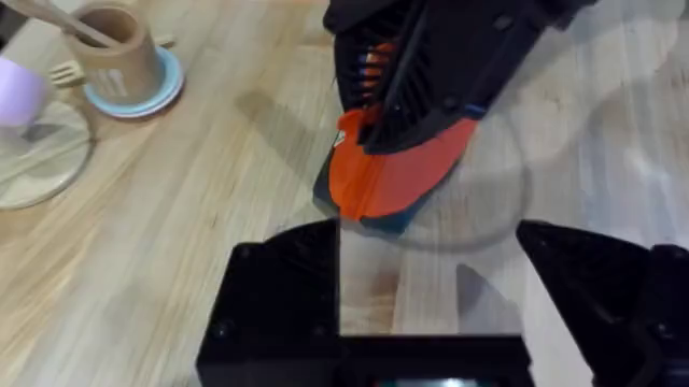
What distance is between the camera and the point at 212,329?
4.52 inches

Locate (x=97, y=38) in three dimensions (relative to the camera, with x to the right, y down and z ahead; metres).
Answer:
(-0.187, -0.122, 0.300)

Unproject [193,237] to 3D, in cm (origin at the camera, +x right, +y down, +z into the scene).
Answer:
(-11.2, 3.0, 29.6)

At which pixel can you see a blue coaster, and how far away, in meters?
[162,91], 0.341 meters

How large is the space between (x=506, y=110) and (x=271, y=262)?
0.302 metres

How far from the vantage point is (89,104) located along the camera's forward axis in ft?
1.142

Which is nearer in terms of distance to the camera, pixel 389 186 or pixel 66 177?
pixel 389 186

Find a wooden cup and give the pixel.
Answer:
[115, 53]

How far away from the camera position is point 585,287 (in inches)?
6.64

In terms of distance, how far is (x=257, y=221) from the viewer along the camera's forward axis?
304 millimetres

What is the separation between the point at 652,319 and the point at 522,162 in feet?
0.713

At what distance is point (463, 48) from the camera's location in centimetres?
15.8

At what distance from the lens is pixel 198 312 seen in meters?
0.271

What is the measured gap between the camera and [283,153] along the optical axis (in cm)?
33.3

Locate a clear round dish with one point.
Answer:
[43,161]

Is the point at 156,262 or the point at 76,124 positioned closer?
the point at 156,262

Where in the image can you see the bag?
(393, 184)

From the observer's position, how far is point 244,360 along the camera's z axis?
0.104 meters

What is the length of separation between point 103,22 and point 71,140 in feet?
0.324

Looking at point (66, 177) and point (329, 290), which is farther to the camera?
point (66, 177)

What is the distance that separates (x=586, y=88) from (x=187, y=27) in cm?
39.8
